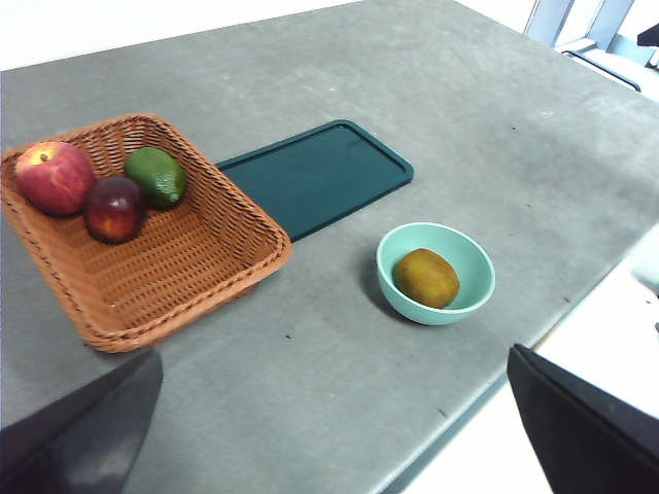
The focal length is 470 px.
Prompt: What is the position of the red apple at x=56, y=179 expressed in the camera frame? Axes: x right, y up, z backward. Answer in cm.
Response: (-27.6, 6.7, -46.2)

